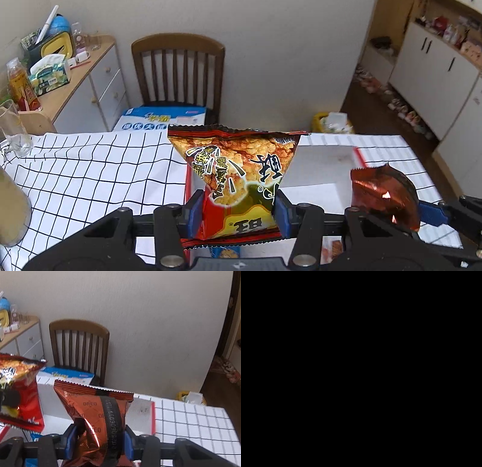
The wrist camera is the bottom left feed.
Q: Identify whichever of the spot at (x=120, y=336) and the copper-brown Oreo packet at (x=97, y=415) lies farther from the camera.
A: The spot at (x=120, y=336)
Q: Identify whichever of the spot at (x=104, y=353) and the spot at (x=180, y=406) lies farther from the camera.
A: The spot at (x=104, y=353)
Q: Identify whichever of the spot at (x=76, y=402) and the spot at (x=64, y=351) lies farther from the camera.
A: The spot at (x=64, y=351)
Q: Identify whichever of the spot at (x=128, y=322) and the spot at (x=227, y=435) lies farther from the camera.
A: The spot at (x=128, y=322)
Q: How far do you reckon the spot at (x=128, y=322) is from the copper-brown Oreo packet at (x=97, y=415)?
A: 1014 millimetres
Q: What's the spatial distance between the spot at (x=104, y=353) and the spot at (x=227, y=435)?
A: 823 millimetres
